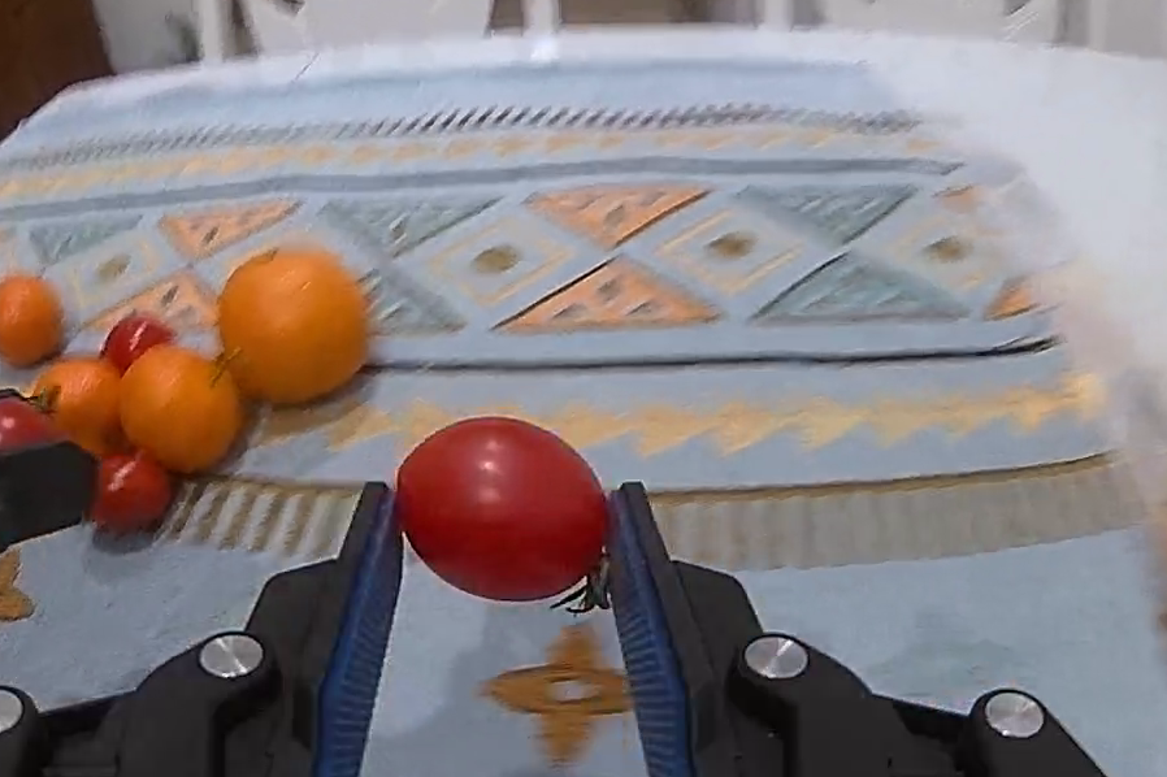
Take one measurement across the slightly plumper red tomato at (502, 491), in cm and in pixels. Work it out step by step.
True size: about 2.7 cm
Edge pixels: (502, 417), (502, 599)
Apparent size = 599 - 417 = 182 px
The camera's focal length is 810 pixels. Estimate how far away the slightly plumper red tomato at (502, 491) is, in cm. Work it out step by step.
Depth = focal length * true size / apparent size = 810 * 2.7 / 182 = 12.0 cm
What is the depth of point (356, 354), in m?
0.283
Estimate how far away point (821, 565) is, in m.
0.211
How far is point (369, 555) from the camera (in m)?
0.101
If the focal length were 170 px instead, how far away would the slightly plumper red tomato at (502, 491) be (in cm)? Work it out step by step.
Depth = focal length * true size / apparent size = 170 * 2.7 / 182 = 2.5 cm
